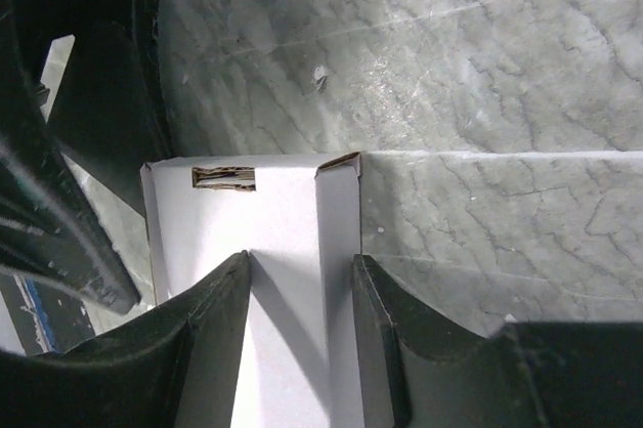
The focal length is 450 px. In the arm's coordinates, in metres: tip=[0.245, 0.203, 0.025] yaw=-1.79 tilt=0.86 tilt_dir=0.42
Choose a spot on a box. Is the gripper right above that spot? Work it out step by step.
Box: pixel (270, 206)
Where the gripper would land: (302, 264)
Gap right in the picture ≈ -0.005 m
Gap up in the picture ≈ 0.021 m
Picture right, in the arm's axes = (cos(yaw), sin(yaw)) = (cos(-1.79), sin(-1.79)) = (-0.217, -0.976)
Picture up, in the arm's axes = (-sin(yaw), cos(yaw)) = (0.976, -0.217)
Move = gap right · picture right + gap up · picture up = -0.005 · (-0.217, -0.976) + 0.021 · (0.976, -0.217) = (0.022, 0.000) m
Goal = tip + move = (0.245, 0.203) + (0.022, 0.000) = (0.267, 0.203) m
Length of the move = √(0.022² + 0.000²) = 0.022 m
Lined up (within 0.02 m)? 0.022 ≥ 0.02, so no
